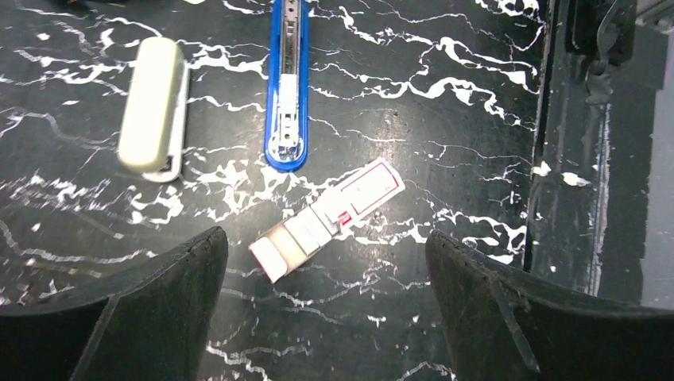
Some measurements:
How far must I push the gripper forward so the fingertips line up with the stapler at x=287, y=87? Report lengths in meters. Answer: Around 0.158 meters forward.
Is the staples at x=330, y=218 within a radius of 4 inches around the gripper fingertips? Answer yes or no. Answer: no
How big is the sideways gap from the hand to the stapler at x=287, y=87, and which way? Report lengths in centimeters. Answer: I'd say 3.2 centimeters to the left.
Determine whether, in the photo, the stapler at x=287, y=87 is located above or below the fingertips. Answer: In the photo, the stapler at x=287, y=87 is above the fingertips.
